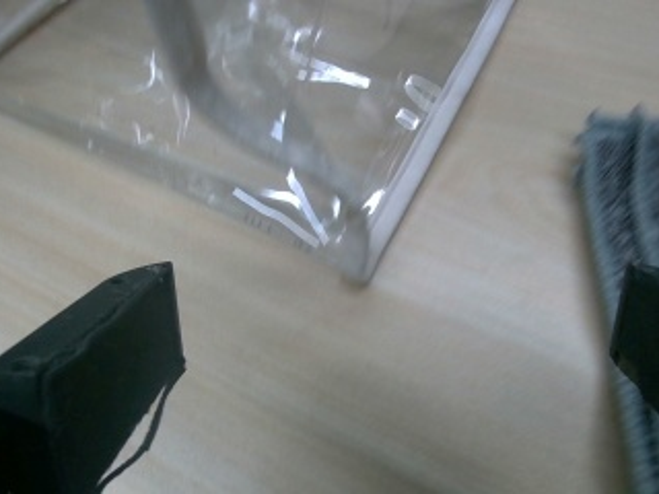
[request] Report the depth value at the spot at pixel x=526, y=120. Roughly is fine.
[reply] 19 cm
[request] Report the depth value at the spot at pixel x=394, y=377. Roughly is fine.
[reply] 14 cm
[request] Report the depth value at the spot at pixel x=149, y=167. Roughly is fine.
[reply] 20 cm
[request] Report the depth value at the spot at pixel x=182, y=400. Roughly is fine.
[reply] 15 cm
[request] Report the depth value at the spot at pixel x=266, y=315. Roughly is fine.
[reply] 16 cm
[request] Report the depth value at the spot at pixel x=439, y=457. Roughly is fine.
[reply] 13 cm
